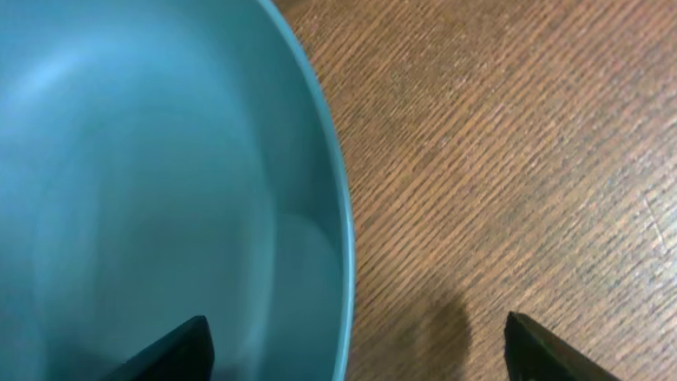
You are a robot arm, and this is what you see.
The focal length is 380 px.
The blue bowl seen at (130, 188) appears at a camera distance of 15 centimetres.
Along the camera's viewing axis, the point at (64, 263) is 16 centimetres out.
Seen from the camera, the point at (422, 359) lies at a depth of 12 centimetres.
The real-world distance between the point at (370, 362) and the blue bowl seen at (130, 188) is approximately 11 centimetres.
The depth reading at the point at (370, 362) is 12 centimetres.
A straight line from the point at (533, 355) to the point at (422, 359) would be 4 centimetres long.
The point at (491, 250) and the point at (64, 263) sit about 17 centimetres from each other.
